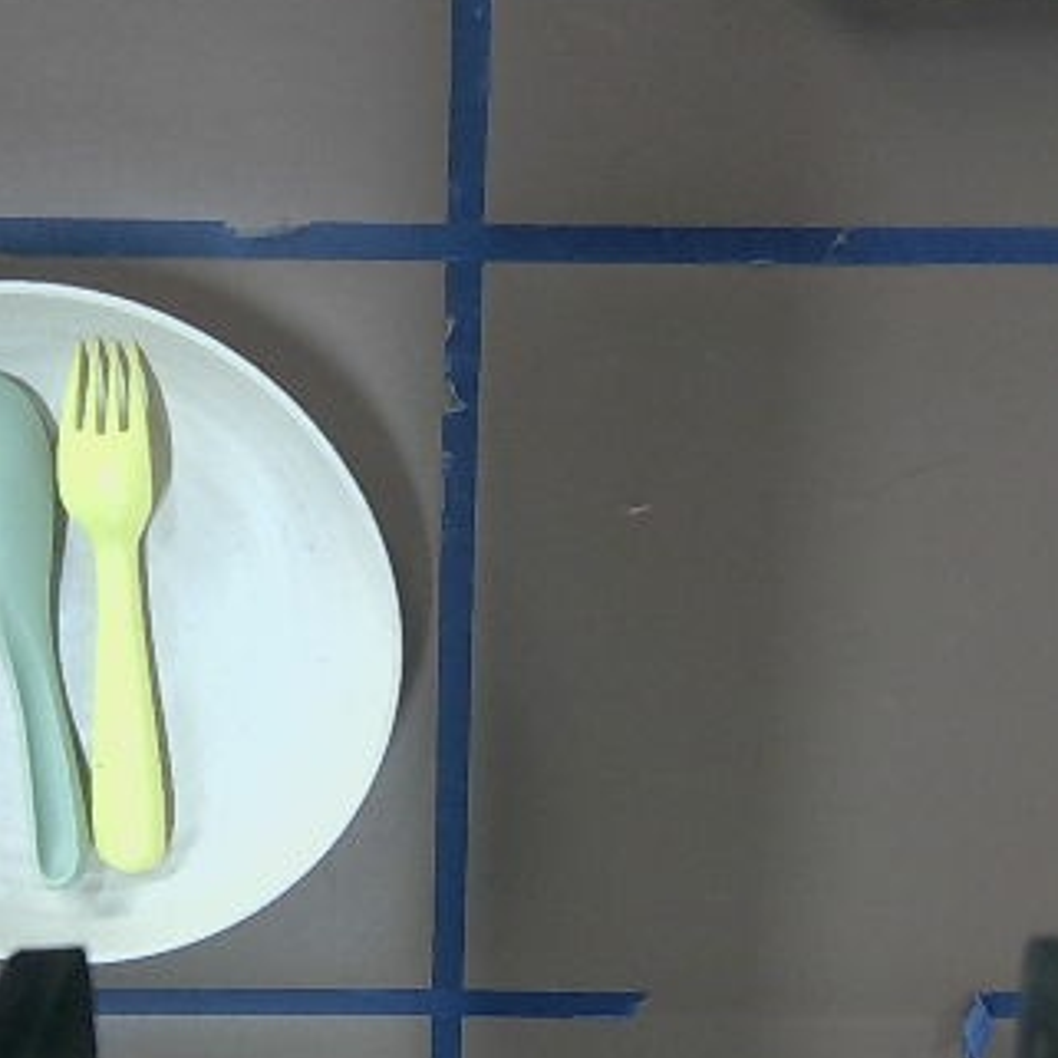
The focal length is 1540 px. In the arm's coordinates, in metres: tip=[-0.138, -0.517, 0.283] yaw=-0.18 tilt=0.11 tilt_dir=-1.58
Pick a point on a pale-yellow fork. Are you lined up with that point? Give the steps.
Pale-yellow fork: at (123, 641)
Spot straight below the gripper: (486, 428)
Error right in the picture: about -0.103 m
Error up in the picture: about -0.056 m
Picture right, in the arm's axes = (cos(yaw), sin(yaw)) = (cos(-0.18), sin(-0.18)) = (0.984, -0.179)
Picture up, in the arm's axes = (-sin(yaw), cos(yaw)) = (0.179, 0.984)
Move = error right * picture right + error up * picture up = -0.103 * (0.984, -0.179) + (-0.056) * (0.179, 0.984) = (-0.111, -0.037) m
Target = tip + move = (-0.138, -0.517) + (-0.111, -0.037) = (-0.249, -0.554) m
Distance to move = sqrt((-0.111)^2 + (-0.037)^2) = 0.117 m
Lined up (within 0.02 m)? 0.117 >= 0.02, so no
